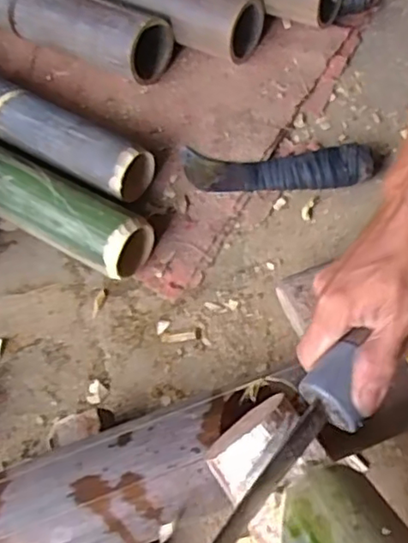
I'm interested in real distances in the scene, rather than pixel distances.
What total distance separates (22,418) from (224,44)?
1.429 ft

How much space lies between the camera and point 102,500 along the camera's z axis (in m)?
0.43

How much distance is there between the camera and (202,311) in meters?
0.59

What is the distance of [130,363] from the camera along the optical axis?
582mm

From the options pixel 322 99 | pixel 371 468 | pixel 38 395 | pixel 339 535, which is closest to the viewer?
pixel 339 535

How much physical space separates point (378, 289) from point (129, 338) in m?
0.31

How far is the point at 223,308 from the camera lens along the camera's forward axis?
23.28 inches

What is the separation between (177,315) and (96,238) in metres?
0.11

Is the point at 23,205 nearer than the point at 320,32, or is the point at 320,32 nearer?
the point at 23,205

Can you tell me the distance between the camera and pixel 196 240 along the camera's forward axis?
2.043ft

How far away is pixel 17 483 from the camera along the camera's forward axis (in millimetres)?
445

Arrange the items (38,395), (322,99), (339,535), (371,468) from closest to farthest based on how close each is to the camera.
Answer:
(339,535) < (371,468) < (38,395) < (322,99)

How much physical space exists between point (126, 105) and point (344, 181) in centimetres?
27.7

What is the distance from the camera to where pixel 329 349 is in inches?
14.35

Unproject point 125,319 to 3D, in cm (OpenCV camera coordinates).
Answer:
(-7.3, 4.3, 60.1)

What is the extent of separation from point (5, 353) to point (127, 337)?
11.2 cm

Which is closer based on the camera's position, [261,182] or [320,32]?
[261,182]

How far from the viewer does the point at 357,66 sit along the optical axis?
27.22 inches

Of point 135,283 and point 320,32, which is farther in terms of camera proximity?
point 320,32

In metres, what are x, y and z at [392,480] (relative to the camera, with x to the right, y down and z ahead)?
(0.155, 0.168, 0.509)

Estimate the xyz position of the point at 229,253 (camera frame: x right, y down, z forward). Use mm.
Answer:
(26, -19, 613)

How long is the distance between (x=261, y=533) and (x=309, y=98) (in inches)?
18.29

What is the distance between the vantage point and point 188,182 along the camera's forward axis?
0.64 meters
